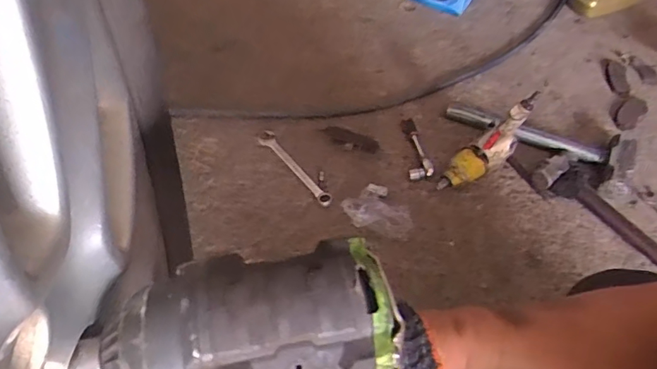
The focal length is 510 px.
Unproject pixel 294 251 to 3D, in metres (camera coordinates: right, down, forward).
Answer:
(-0.061, 0.121, 0.914)

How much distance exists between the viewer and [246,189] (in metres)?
0.99

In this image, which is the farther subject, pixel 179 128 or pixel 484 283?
pixel 179 128

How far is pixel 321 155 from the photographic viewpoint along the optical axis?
1.02m

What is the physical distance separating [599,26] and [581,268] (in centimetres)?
75.8

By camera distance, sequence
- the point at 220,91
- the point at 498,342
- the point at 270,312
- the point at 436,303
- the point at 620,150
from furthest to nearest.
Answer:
the point at 220,91, the point at 620,150, the point at 436,303, the point at 498,342, the point at 270,312

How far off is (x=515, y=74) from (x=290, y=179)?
1.874ft

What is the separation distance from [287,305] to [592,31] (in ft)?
4.64

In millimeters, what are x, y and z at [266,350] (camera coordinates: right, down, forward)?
(-23, 62, 191)

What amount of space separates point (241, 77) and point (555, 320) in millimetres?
970

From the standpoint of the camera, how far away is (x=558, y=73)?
1.16m

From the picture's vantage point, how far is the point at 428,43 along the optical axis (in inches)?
49.23

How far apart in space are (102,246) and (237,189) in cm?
79.3

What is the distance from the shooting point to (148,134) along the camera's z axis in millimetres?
348

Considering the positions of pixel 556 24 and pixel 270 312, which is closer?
pixel 270 312

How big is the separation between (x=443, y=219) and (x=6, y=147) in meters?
0.85

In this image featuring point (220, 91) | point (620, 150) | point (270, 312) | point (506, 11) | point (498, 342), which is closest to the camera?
point (270, 312)

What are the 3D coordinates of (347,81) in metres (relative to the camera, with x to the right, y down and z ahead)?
(0.044, -0.235, 1.160)

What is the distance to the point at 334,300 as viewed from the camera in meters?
0.20

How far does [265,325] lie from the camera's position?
0.19 metres

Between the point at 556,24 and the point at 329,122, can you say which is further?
the point at 556,24

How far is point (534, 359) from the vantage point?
0.31 metres

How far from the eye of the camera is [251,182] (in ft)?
3.29
